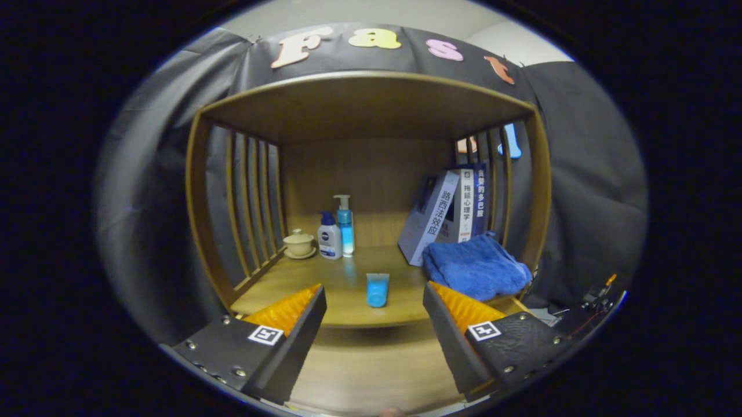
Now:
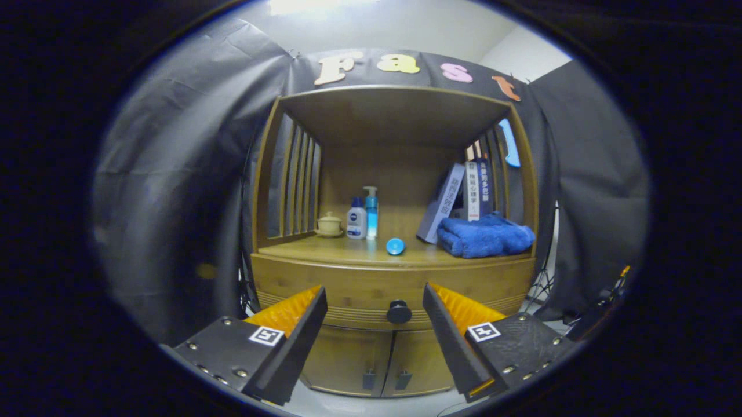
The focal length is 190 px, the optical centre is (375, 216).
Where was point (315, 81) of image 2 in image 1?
[273, 64]
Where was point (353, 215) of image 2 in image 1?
[325, 234]
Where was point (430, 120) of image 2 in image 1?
[418, 114]
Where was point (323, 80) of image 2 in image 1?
[282, 62]
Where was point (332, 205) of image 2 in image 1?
[300, 216]
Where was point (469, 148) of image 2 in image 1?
[462, 141]
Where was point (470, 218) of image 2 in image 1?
[461, 237]
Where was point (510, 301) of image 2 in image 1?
hidden
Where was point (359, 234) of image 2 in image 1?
[334, 255]
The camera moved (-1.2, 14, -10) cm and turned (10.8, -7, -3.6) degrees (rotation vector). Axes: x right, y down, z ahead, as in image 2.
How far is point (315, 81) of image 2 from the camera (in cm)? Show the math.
Match in image 1: (273, 64)
Lens distortion: too large to triangulate
Depth ~ 72.0 cm
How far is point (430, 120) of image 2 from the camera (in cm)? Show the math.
Match in image 1: (418, 114)
Lens distortion: too large to triangulate
Depth ~ 43.9 cm
